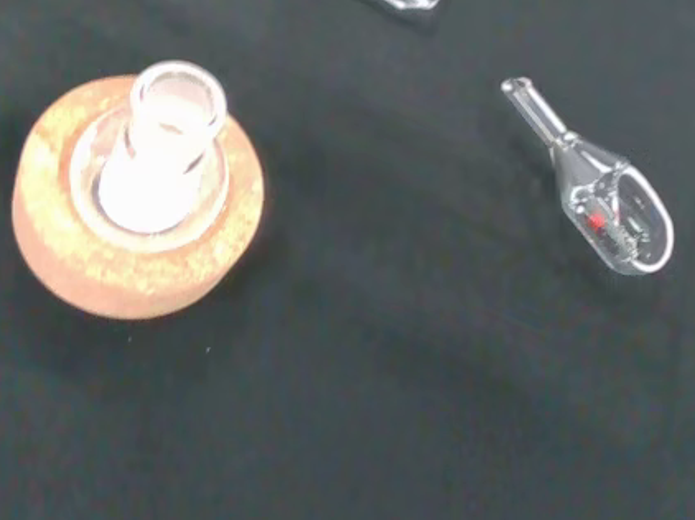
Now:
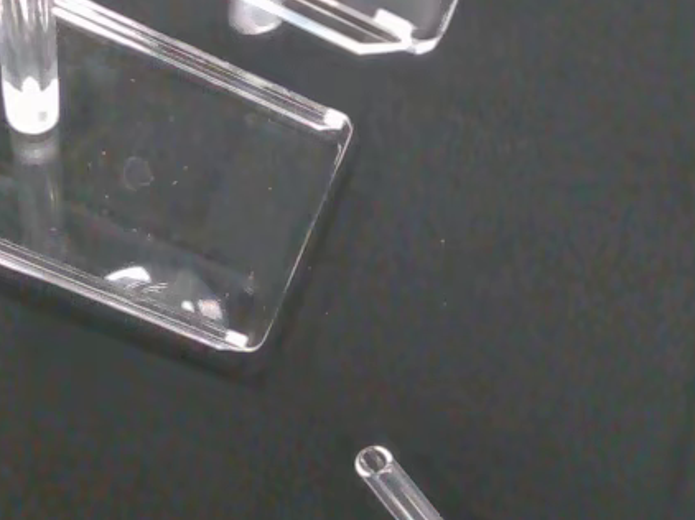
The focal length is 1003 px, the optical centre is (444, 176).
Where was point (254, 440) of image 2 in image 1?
[435, 64]
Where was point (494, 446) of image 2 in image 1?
[591, 97]
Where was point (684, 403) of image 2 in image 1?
out of view
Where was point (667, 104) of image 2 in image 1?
out of view
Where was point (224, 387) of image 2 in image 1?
[413, 28]
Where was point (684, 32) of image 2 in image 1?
out of view
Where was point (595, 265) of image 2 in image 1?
out of view
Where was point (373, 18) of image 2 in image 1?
out of view
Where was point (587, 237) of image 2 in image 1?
out of view
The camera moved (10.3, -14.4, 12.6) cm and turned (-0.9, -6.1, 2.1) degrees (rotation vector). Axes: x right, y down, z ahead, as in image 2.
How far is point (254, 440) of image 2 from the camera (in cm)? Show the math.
Match in image 1: (435, 64)
Lens distortion: small
Without the rotation = (435, 64) rotated by (0.9, 6.1, -2.1) degrees = (538, 46)
Parallax in y = 46 - 440 = -394 px
Pixels from centre = 46 - 176 = -130 px
Depth = (focal length * move down - pixels from centre * move ahead) / parallax = (1003 * (-14.4) - (-130) * 12.6) / (-394) = (-14443.2 - (-1638)) / (-394) = -12805.2 / (-394) = 32.5 cm
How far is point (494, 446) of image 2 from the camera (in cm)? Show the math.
Match in image 1: (591, 97)
Lens distortion: small
Without the rotation = (591, 97) rotated by (0.9, 6.1, -2.1) degrees = (699, 72)
Parallax in y = 72 - 446 = -374 px
Pixels from centre = 72 - 176 = -104 px
Depth = (focal length * move down - pixels from centre * move ahead) / parallax = (1003 * (-14.4) - (-104) * 12.6) / (-374) = (-14443.2 - (-1310.4)) / (-374) = -13132.8 / (-374) = 35.1 cm
